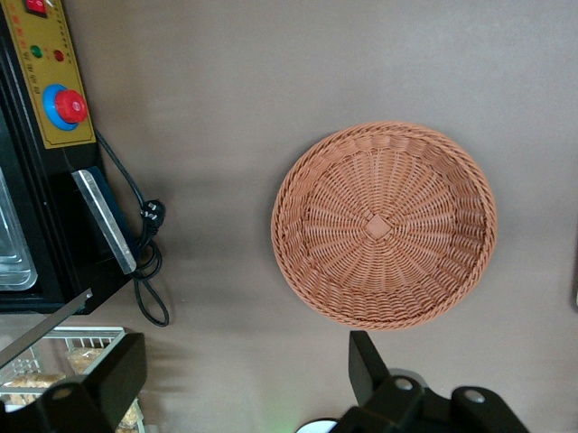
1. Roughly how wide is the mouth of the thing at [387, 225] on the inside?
Approximately 272 millimeters.
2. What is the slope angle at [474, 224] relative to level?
Approximately 58 deg.
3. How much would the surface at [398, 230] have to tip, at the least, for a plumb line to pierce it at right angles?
Approximately 2 deg.
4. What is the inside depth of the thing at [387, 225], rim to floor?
Approximately 43 millimeters.
